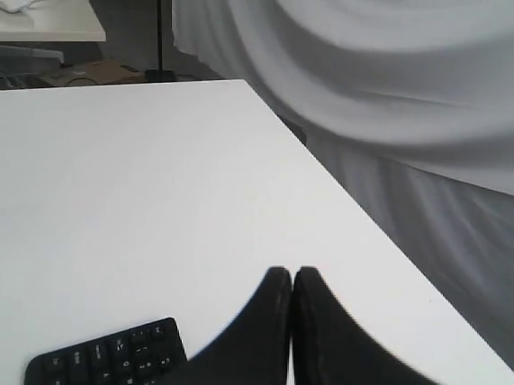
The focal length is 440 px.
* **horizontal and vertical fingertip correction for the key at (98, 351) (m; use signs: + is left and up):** +0.182, -0.220
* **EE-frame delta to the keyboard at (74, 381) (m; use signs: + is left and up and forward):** +0.194, -0.228, +0.227
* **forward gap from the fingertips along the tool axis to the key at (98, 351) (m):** 0.258
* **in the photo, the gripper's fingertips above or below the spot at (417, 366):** above
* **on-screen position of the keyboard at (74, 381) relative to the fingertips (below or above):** below
